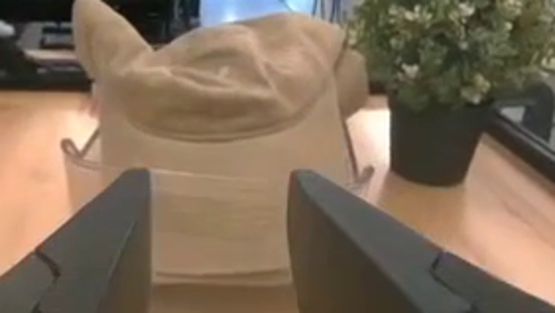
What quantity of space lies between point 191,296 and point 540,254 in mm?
263

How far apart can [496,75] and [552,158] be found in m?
0.173

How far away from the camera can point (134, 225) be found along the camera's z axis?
0.270 ft

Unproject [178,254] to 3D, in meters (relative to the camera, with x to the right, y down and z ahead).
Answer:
(-0.053, 0.052, 0.341)

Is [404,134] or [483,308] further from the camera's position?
[404,134]

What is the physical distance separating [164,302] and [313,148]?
129 millimetres

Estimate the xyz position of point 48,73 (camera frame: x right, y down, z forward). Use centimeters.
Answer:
(-27.6, -9.8, 73.5)

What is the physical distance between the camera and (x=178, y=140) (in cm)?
36.3

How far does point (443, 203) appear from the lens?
566 mm

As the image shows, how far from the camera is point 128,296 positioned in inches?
3.06

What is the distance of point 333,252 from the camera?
8.8 cm

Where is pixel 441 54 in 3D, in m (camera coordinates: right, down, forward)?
(0.120, -0.077, 0.497)

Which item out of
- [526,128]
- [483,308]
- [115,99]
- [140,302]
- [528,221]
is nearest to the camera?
[483,308]

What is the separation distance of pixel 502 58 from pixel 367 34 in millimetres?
99

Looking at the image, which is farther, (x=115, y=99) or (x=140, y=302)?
(x=115, y=99)

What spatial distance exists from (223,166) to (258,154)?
0.022m

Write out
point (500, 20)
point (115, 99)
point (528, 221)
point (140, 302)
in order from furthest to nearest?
point (528, 221)
point (500, 20)
point (115, 99)
point (140, 302)

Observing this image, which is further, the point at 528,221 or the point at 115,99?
the point at 528,221

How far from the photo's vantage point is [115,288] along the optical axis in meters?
0.068

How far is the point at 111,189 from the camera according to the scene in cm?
9.5

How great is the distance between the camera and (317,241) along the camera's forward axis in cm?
9.3

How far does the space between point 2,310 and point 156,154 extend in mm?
303

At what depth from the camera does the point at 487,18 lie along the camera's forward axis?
494mm
